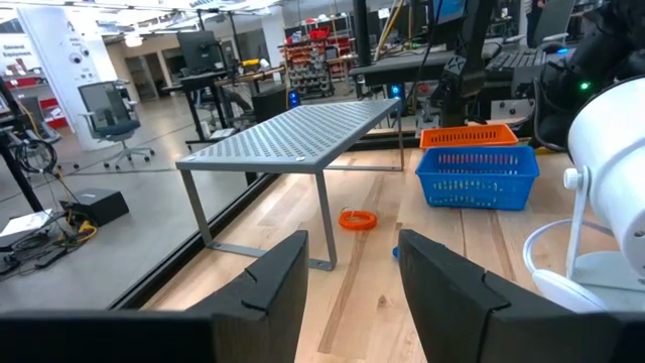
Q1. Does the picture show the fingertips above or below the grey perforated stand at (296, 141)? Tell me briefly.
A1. In the picture, the fingertips are below the grey perforated stand at (296, 141).

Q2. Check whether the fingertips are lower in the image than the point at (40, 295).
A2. No.

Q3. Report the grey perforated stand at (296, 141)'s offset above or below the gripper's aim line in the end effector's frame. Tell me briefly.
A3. Move 1.4 inches down.

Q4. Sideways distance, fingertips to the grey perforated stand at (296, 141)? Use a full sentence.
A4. The side offset from the fingertips to the grey perforated stand works out to 1.9 inches left.

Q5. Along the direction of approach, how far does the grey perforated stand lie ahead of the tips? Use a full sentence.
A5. The fingertips would come level with the grey perforated stand after a forward move of 12.6 inches.

